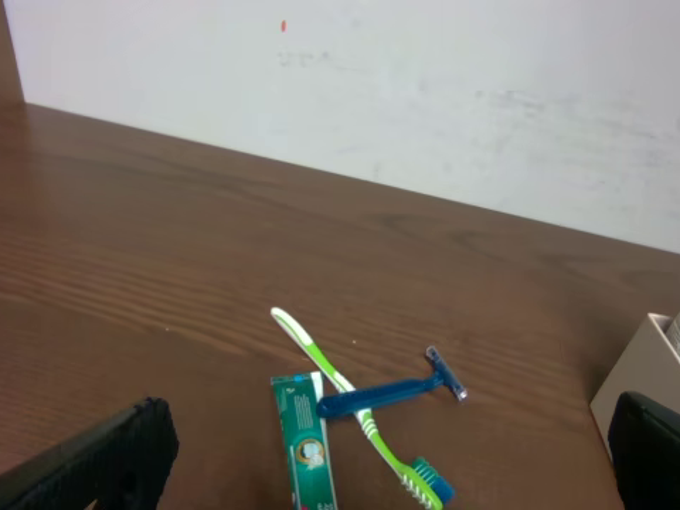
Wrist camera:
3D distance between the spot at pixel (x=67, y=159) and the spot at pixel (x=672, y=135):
70.0 cm
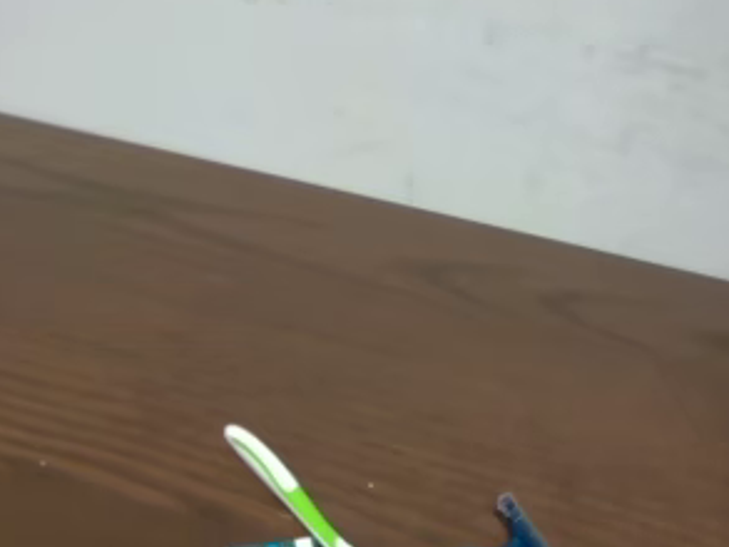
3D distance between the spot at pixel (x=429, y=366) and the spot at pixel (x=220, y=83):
29.3 cm
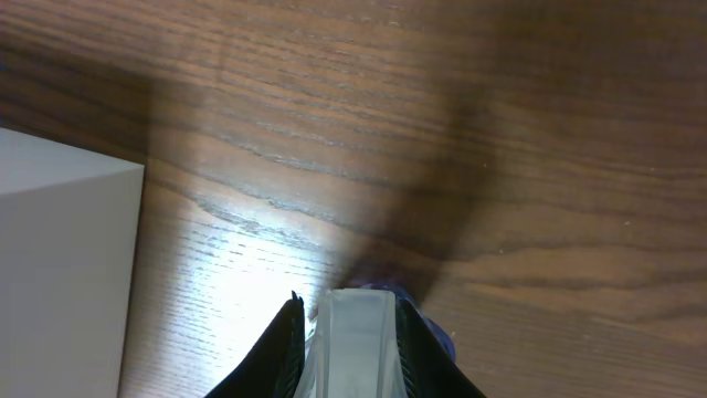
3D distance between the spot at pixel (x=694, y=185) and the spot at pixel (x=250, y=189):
24.9 cm
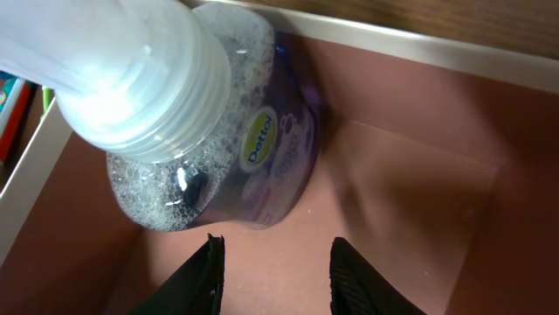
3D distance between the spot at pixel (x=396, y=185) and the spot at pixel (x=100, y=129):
14.5 cm
